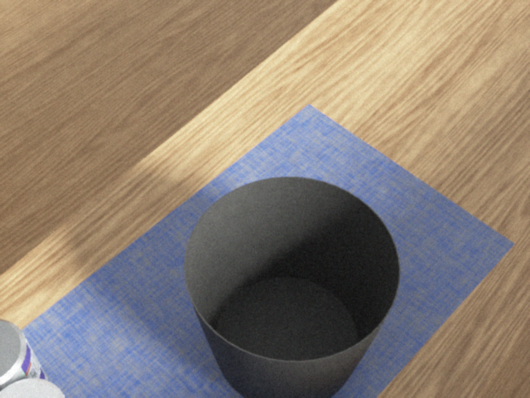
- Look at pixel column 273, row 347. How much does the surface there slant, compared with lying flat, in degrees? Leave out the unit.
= 0
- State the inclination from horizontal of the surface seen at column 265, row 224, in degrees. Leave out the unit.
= 83
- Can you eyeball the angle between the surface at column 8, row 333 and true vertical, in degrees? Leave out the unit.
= 90
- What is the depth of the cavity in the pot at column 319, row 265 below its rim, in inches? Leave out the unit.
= 6.5
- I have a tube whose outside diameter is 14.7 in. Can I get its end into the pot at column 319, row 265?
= no
